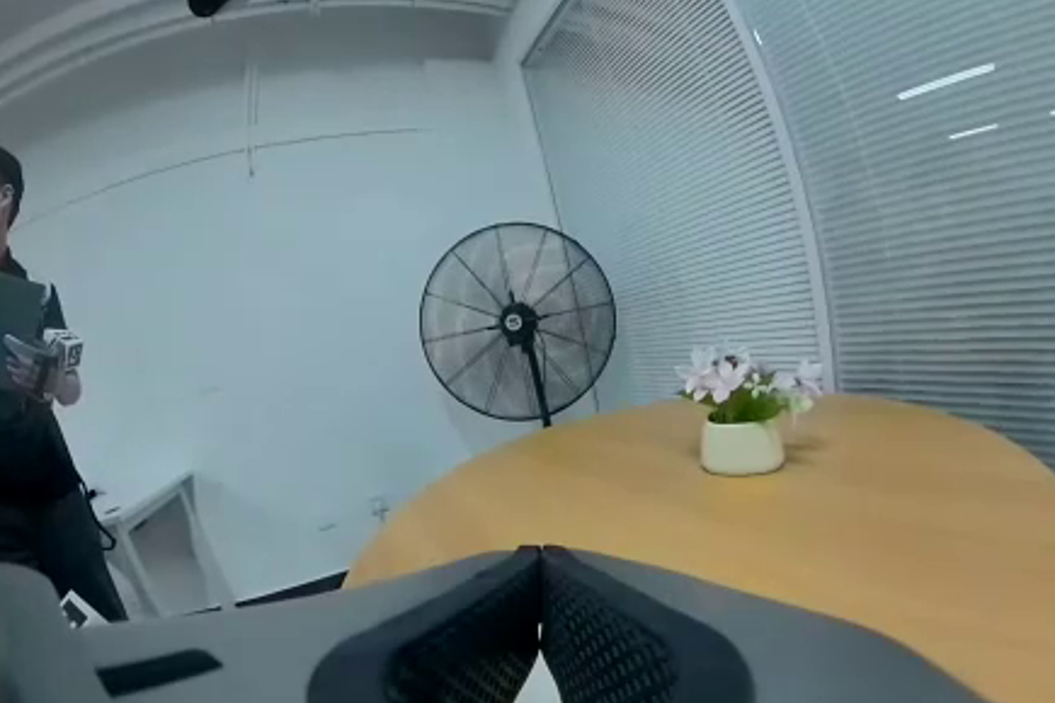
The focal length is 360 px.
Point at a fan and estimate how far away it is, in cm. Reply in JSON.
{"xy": [520, 304], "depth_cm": 141.3}
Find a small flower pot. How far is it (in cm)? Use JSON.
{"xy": [736, 449], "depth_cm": 47.6}
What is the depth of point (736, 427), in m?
0.47
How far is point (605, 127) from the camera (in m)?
1.23
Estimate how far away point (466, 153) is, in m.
1.67
